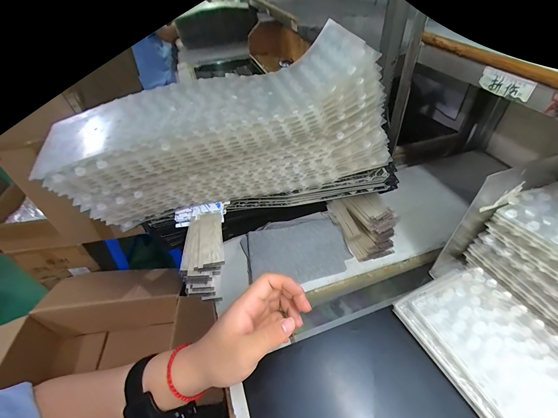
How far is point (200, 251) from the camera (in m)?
0.337
